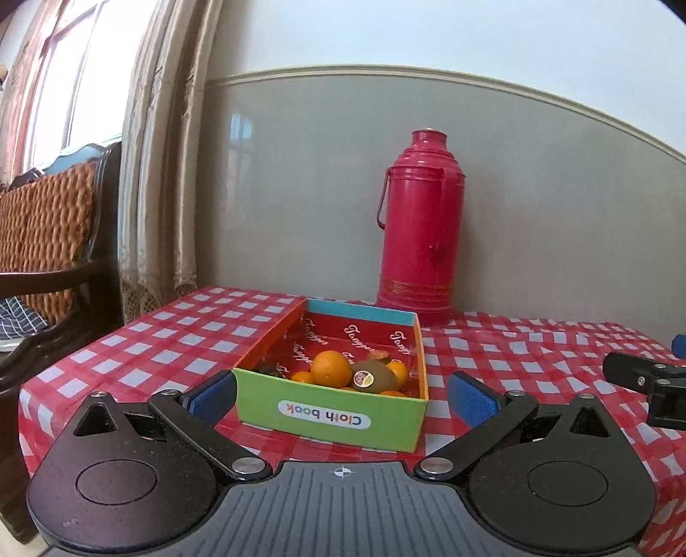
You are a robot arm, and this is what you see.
Is the stickered kiwi at 374,376 out past 20 centimeters from the camera?
Yes.
Going by depth from the camera, is the spot at 88,408 the nearer one relative to the box at 330,418?
Yes.
Can you estimate how far the spot at 155,269 is from the stickered kiwi at 374,376?
Roughly 58.9 centimeters.
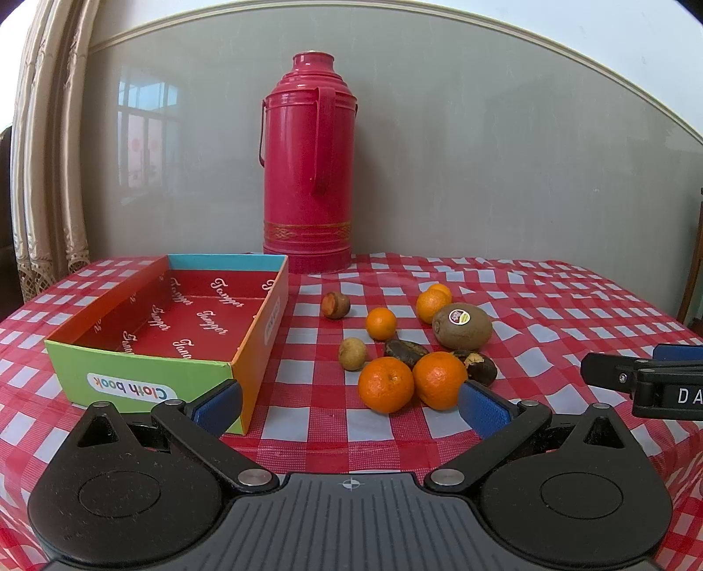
Is the open colourful box at 145,367 out past 40 centimeters from the camera?
No.
Going by depth from the camera, is the spot at 349,264 the nearer one relative to the tall red thermos at 309,185?
No.
Can you estimate how far the spot at 77,376 is from the red checked tablecloth at 549,303?
Roughly 55.1 centimeters.
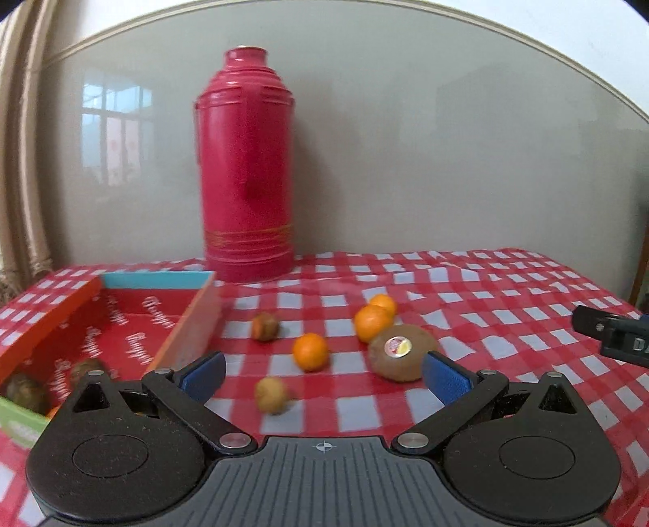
Is the sticker at 402,352 out past 10 centimeters from the camera?
Yes.
Going by depth from the camera, is the tall red thermos at 248,174 the nearer one relative to the spot at 465,105?
Yes.
Can you estimate how far the shallow cardboard box at 191,320 is from the tall red thermos at 248,174?
Roughly 20.4 centimeters.
